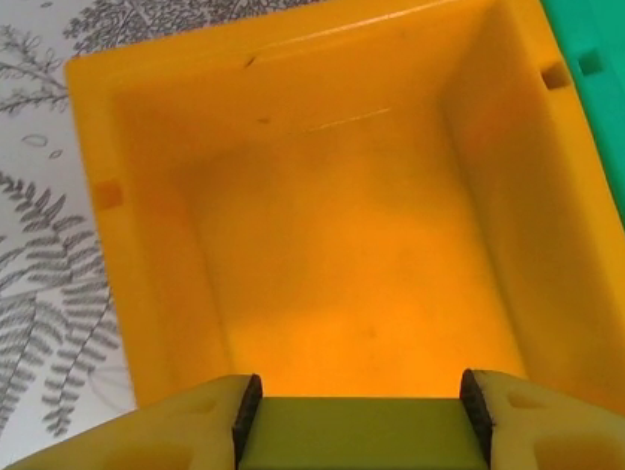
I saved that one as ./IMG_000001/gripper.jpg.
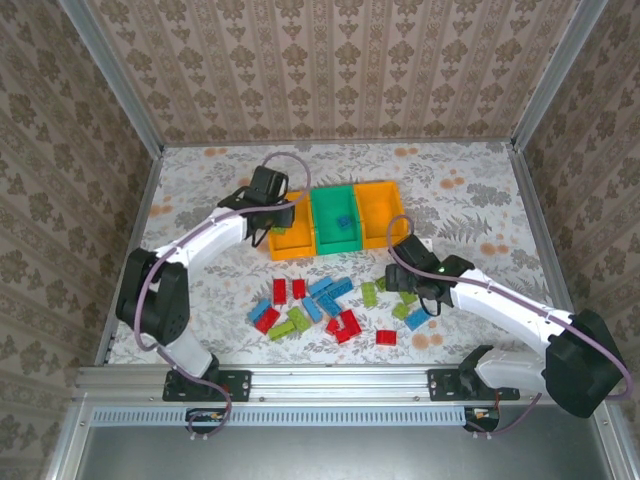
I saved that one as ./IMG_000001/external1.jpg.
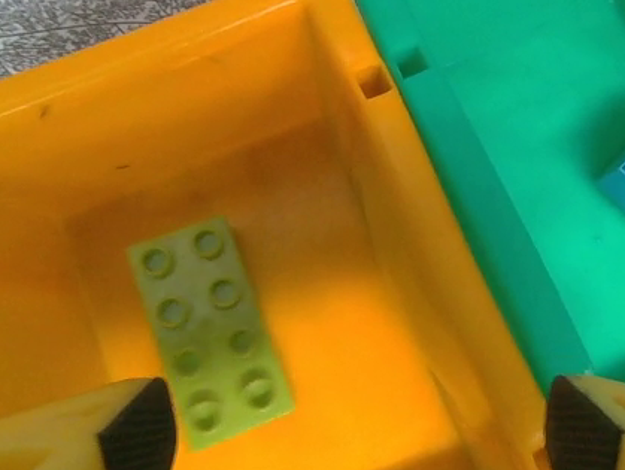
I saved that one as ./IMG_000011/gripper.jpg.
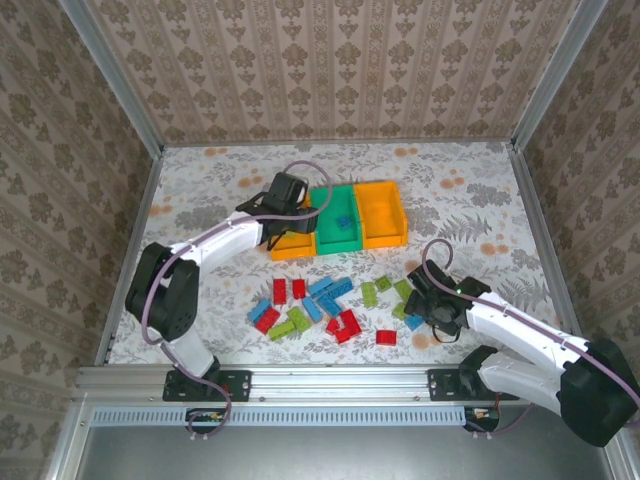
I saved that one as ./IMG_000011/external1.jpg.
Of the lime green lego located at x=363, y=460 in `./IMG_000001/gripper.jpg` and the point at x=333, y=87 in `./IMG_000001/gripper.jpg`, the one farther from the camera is the point at x=333, y=87 in `./IMG_000001/gripper.jpg`.
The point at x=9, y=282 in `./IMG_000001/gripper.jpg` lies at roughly 8.3 inches from the camera.
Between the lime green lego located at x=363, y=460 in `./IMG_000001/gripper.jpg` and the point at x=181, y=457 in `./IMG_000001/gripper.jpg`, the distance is 0.9 inches.
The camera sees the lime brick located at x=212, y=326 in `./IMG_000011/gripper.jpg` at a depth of 7.0 inches.
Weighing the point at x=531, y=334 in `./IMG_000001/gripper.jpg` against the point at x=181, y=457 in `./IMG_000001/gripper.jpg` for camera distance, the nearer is the point at x=181, y=457 in `./IMG_000001/gripper.jpg`.
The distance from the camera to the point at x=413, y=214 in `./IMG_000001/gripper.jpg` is 8.3 inches.
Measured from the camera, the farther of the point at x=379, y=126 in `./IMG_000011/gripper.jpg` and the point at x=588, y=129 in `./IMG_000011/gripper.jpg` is the point at x=588, y=129 in `./IMG_000011/gripper.jpg`.
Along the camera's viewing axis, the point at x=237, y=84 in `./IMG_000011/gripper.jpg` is 6.2 inches out.
